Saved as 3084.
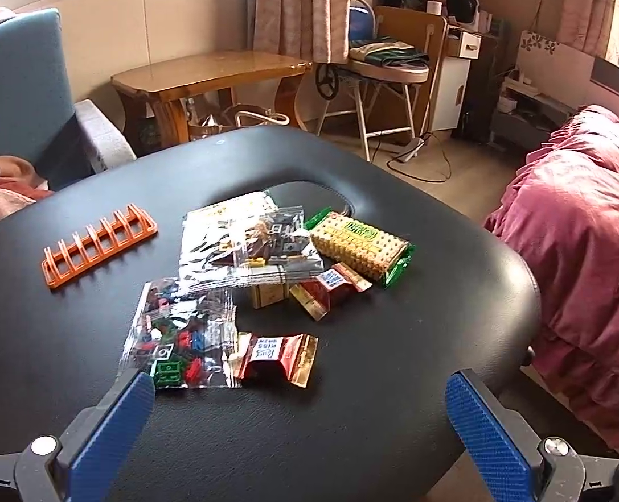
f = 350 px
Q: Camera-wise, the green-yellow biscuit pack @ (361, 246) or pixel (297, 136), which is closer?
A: the green-yellow biscuit pack @ (361, 246)
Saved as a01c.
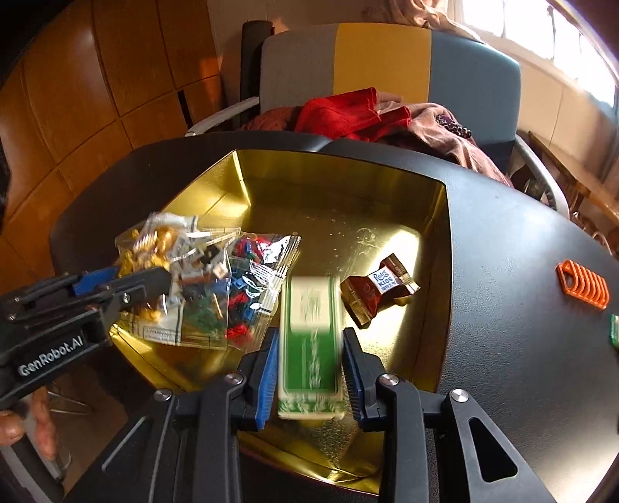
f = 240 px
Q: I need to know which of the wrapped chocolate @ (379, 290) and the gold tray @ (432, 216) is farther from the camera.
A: the gold tray
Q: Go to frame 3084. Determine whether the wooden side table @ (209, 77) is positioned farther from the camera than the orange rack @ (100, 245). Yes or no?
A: yes
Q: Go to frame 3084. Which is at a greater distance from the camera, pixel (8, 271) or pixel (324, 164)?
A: pixel (324, 164)
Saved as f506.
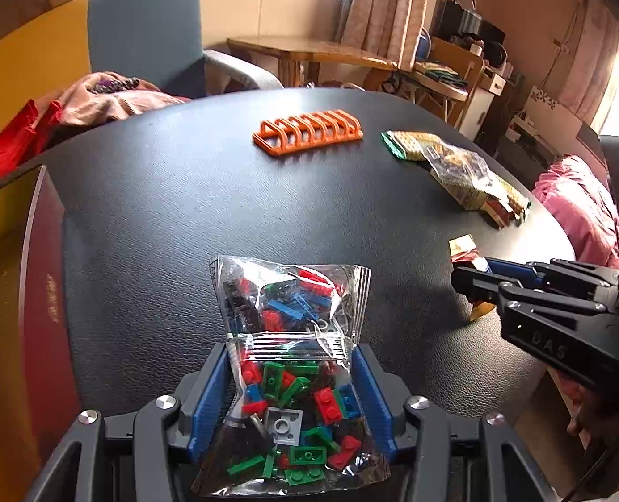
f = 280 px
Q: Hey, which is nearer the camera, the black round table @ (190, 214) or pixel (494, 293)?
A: pixel (494, 293)
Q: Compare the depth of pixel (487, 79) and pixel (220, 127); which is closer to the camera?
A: pixel (220, 127)
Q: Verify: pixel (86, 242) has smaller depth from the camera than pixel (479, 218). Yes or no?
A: yes
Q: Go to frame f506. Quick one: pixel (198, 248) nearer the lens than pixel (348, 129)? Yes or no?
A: yes
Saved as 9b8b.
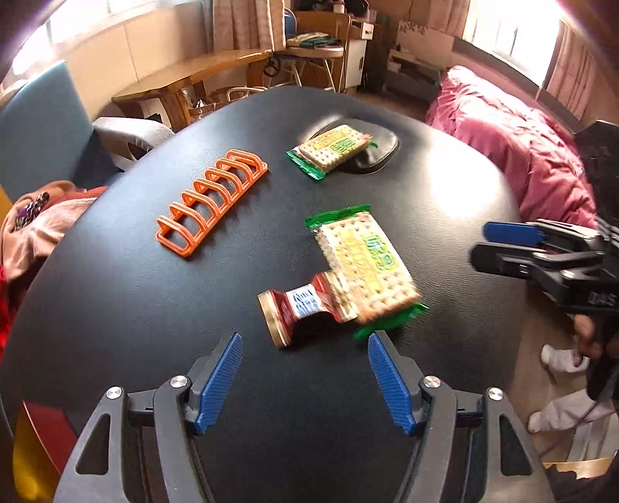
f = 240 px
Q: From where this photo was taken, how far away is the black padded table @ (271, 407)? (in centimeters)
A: about 14.2 cm
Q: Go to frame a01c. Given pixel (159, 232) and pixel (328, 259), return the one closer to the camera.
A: pixel (159, 232)
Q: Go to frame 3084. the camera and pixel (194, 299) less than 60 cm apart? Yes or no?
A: yes
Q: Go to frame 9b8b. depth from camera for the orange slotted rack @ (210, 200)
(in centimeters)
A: about 20.8 cm
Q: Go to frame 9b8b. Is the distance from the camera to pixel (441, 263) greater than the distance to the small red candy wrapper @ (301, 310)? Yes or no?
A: yes
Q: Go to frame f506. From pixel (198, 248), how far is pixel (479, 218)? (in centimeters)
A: about 29.4 cm
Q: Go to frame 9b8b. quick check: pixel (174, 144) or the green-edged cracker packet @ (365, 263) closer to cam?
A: the green-edged cracker packet @ (365, 263)
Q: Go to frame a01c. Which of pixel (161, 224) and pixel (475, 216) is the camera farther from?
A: pixel (475, 216)
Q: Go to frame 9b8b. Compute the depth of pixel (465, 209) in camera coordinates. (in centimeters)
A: about 24.0 cm
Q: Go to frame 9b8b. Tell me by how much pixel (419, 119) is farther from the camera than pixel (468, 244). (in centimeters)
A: about 126.8 cm
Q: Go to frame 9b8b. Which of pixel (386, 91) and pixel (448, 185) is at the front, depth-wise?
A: pixel (448, 185)
